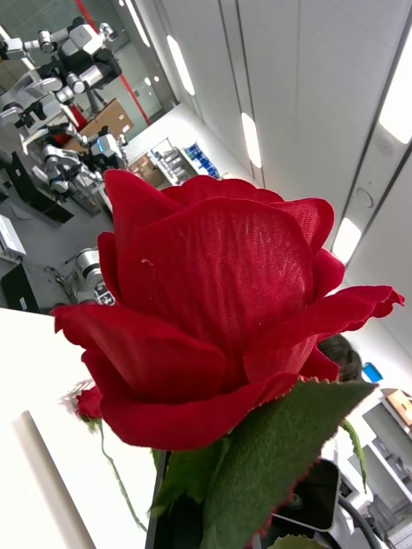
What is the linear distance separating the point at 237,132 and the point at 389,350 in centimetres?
398.5

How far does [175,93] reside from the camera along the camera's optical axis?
6.416 meters

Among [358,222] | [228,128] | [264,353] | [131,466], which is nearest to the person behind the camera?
[264,353]

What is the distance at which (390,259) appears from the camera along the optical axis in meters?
3.773

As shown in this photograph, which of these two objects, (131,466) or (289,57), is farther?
(289,57)

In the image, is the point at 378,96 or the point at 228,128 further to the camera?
the point at 228,128

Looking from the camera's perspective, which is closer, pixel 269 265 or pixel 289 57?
pixel 269 265

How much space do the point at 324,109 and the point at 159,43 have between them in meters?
4.204

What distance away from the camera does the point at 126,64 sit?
622.2 centimetres

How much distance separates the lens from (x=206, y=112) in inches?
243.74

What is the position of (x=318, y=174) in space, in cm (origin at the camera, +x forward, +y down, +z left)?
(403.1, -116.4, -131.1)

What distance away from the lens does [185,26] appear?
4.688m

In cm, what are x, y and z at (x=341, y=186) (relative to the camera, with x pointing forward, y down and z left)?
(373.0, -95.3, -146.2)

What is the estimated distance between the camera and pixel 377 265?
411.8 cm

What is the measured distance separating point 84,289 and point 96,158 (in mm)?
1983

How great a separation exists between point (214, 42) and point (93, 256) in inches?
142.07

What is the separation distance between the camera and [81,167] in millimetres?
3645

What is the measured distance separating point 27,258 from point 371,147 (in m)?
2.888

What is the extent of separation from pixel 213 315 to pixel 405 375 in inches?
221.47

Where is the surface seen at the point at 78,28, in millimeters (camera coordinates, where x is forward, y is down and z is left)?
(2335, -1686, 873)

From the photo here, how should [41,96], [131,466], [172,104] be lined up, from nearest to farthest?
[131,466]
[41,96]
[172,104]

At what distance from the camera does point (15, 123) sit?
2.366 metres

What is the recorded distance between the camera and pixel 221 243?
0.274 ft
